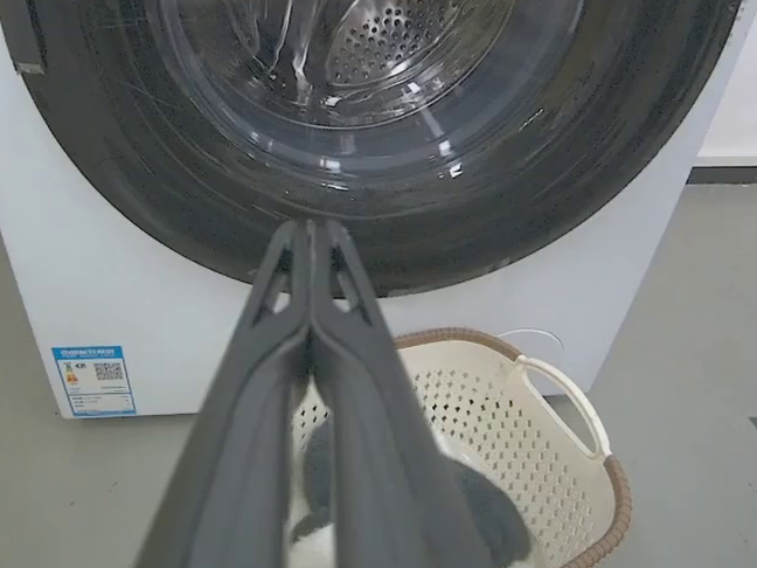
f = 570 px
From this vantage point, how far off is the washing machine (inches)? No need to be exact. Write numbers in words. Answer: eighteen inches
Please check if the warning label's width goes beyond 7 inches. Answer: no
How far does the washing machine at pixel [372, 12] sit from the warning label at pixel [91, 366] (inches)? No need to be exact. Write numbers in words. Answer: seventeen inches
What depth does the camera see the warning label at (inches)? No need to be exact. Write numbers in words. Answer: twenty-three inches
